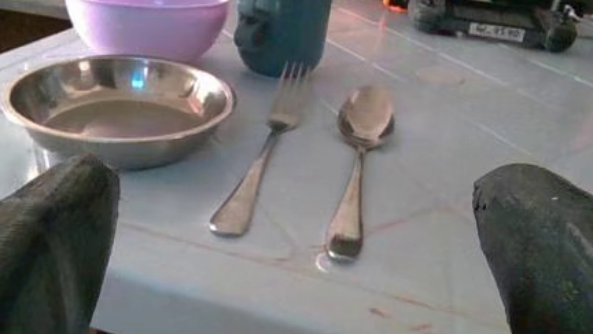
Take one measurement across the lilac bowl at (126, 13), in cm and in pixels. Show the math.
True size ~ 12.5 cm
Edges: (68, 7), (223, 24)
Size in the image = sqrt((223 - 68)**2 + (24 - 7)**2) = 156 px
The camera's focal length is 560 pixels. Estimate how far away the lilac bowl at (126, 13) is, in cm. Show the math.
Distance = focal length * true size / size in the image = 560 * 12.5 / 156 = 44.9 cm
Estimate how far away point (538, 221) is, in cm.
8.0
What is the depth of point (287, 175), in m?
0.336
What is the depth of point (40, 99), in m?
0.364
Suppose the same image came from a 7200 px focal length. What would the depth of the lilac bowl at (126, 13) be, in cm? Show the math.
Distance = focal length * true size / size in the image = 7200 * 12.5 / 156 = 576.9 cm
